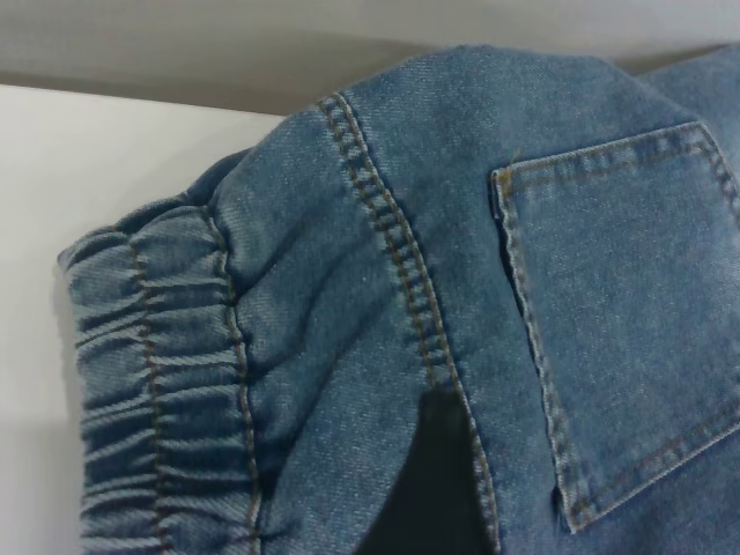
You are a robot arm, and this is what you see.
### Are the camera and point (234, 401) separated by more than 110 millimeters? (yes/no)
yes

### Distance of point (399, 295) from the lens? Roughly is fine.
Close to 215 millimeters.

### Along the viewing direction, how far away is point (352, 319)? Roughly is fine.
About 212 millimeters from the camera.

### Which is farther out, point (29, 452) or point (317, 131)?
Point (317, 131).

### Depth to point (170, 365), please. Roughly is fine.
Somewhere near 204 millimeters.

